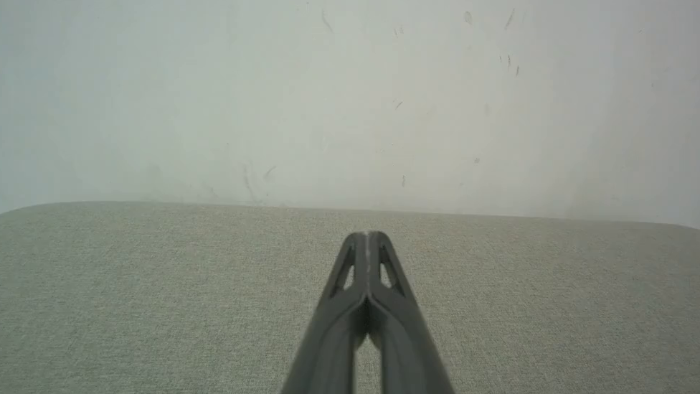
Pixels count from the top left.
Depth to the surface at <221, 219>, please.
418 millimetres.
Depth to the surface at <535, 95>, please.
542 millimetres.
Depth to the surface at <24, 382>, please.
231 millimetres.
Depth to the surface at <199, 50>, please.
497 millimetres.
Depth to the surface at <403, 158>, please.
590 millimetres.
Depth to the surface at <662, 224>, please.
459 millimetres.
